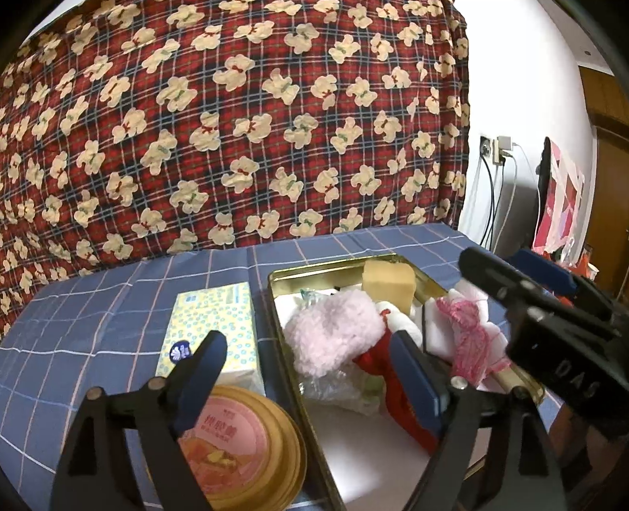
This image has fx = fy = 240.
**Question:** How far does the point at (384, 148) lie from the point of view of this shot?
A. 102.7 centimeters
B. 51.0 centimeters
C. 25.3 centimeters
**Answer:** B

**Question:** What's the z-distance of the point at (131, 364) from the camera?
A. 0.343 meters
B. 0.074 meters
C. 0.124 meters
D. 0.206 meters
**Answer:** D

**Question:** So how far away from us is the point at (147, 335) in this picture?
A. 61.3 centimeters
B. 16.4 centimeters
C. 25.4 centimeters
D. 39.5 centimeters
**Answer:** C

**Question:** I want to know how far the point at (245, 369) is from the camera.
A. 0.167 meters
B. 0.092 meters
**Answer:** A

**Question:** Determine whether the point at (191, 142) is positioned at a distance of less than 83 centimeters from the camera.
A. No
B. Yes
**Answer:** B

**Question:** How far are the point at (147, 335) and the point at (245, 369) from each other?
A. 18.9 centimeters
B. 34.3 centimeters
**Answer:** A

